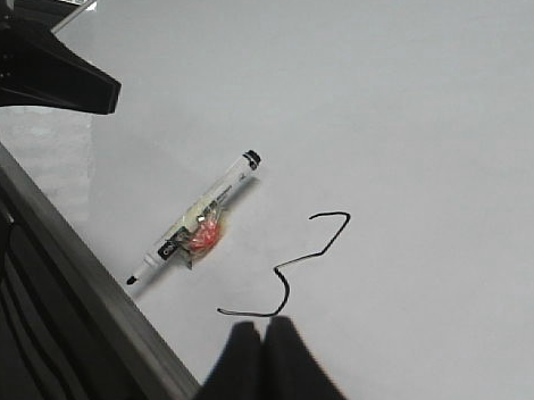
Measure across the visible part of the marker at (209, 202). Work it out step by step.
Real span ≈ 13.6 cm
Endpoints: (129, 283), (257, 154)
Span in pixels = √((257 − 129)² + (283 − 154)²) = 182 px
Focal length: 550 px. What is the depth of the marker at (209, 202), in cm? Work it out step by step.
Distance from the camera = focal length × real span / span in pixels = 550 × 13.6 / 182 = 41.1 cm
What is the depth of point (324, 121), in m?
0.457
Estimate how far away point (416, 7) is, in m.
0.492
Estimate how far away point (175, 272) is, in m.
0.424
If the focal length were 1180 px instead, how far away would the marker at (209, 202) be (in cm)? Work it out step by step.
Distance from the camera = focal length × real span / span in pixels = 1180 × 13.6 / 182 = 88.2 cm
